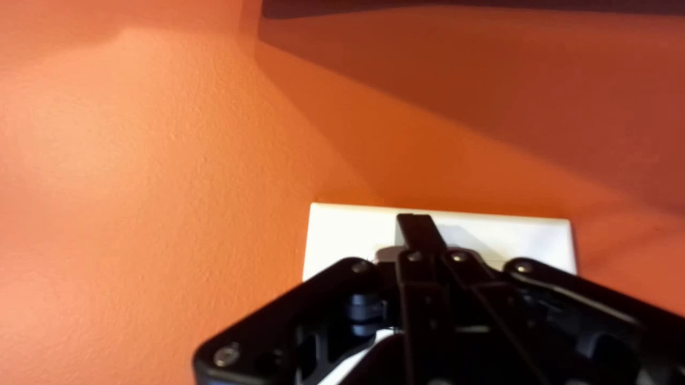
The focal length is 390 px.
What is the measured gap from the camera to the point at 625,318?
98 millimetres

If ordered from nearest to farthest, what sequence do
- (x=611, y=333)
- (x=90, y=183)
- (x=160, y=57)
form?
(x=611, y=333) < (x=90, y=183) < (x=160, y=57)

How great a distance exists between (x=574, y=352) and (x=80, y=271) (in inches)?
7.90

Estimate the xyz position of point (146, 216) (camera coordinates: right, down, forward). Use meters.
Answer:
(-0.097, 0.011, 0.193)

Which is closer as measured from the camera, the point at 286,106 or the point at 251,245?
the point at 251,245

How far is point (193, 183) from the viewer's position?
19.8 cm

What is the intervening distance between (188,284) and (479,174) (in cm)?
14.9

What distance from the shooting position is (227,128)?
0.682 ft

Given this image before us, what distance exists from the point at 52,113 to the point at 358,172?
0.169m

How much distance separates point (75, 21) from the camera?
9.17 inches

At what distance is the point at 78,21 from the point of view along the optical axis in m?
0.233

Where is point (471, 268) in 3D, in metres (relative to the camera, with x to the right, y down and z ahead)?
(0.039, 0.023, 0.122)

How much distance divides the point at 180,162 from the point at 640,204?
227 mm

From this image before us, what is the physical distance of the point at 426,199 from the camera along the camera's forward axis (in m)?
0.193

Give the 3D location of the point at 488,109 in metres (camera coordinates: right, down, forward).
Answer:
(0.076, -0.045, 0.208)

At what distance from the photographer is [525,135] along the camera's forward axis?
0.662 feet

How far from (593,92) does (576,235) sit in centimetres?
8.0

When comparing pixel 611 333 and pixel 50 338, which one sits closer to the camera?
pixel 611 333

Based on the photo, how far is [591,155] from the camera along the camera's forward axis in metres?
0.196

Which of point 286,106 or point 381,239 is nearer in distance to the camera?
point 381,239

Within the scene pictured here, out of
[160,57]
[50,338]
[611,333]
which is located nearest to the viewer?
[611,333]

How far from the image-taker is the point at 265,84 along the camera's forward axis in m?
0.216

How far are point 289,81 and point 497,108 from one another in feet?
0.371
